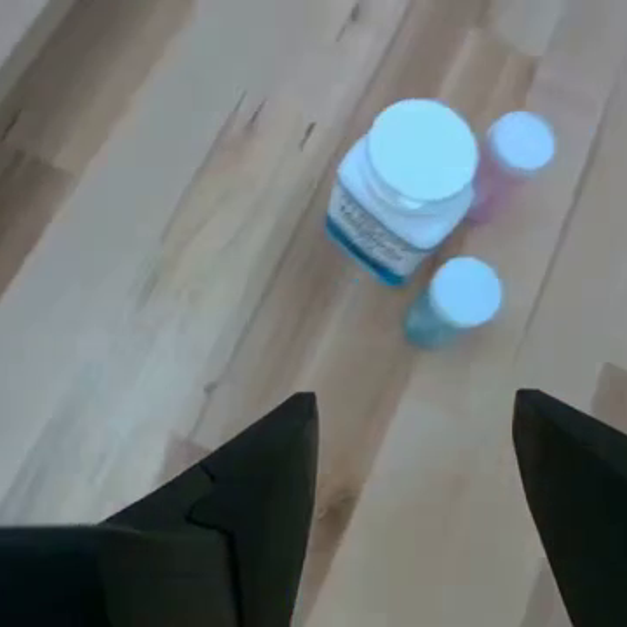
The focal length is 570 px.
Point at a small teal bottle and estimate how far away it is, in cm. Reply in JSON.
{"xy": [457, 303], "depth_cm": 20.7}
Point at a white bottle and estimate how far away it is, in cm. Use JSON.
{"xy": [403, 194], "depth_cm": 18.9}
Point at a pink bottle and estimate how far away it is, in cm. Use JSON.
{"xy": [519, 147], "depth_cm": 22.6}
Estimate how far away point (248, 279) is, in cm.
25.8
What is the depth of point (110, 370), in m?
0.239
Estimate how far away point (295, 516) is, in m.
0.084
